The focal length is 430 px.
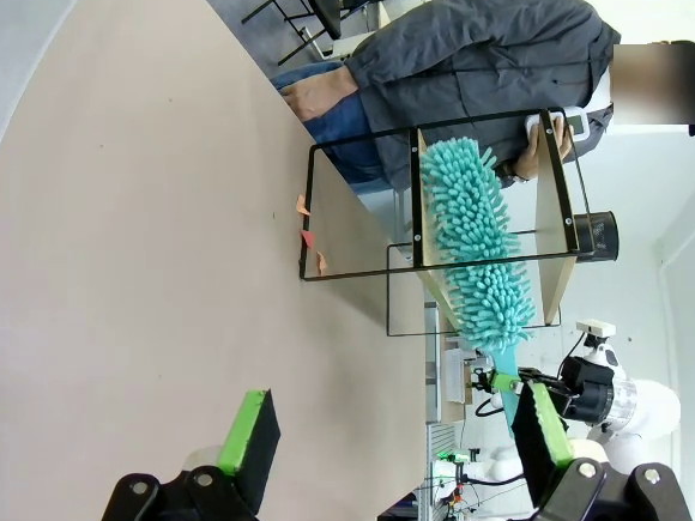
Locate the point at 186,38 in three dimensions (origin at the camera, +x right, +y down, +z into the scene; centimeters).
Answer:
(-15.7, -21.7, 36.5)

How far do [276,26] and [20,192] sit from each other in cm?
226.6

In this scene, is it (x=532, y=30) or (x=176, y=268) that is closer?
(x=176, y=268)

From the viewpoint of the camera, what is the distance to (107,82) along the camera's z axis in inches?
10.80

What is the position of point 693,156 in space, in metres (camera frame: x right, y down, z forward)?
(2.194, -0.690, 2.079)

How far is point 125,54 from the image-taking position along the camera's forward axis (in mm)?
291

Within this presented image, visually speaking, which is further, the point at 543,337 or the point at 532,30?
the point at 543,337

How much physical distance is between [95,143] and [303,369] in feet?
1.209

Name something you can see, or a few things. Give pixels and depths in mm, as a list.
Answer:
- duster (469,238): 538 mm
- shelf (557,288): 584 mm
- grey jacket (475,60): 678 mm

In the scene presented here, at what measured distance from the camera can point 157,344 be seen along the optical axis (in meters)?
0.310

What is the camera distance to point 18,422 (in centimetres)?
18.5

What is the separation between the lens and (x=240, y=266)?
0.430 m

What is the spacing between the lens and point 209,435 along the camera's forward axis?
1.145ft

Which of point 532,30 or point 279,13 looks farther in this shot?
point 279,13

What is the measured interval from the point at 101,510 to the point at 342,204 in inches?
23.20

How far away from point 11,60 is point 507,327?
0.565 metres

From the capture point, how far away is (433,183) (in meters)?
0.550

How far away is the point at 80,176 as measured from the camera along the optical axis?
0.832ft
